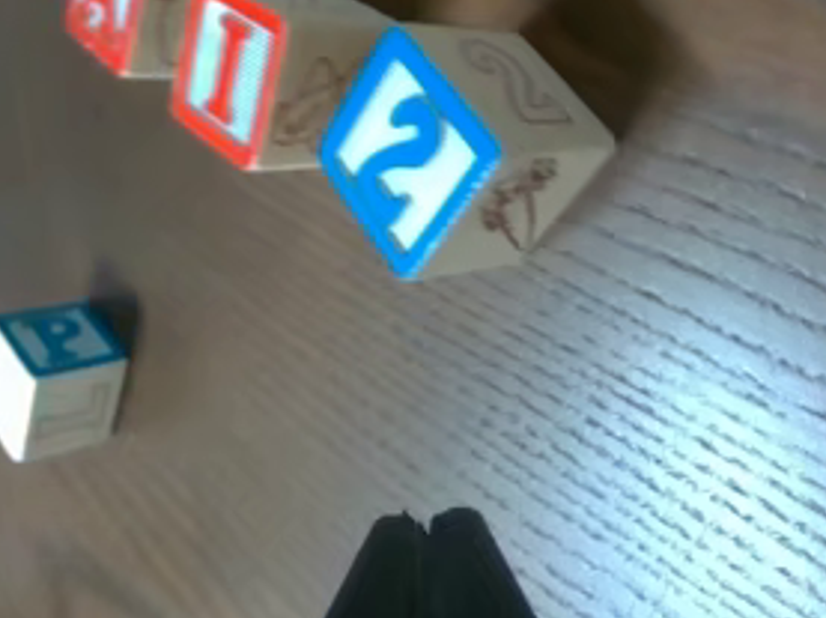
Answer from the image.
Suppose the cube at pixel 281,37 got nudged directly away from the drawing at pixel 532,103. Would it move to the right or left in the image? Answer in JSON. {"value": "left"}
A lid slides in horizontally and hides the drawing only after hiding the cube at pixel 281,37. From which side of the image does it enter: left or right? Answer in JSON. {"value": "left"}
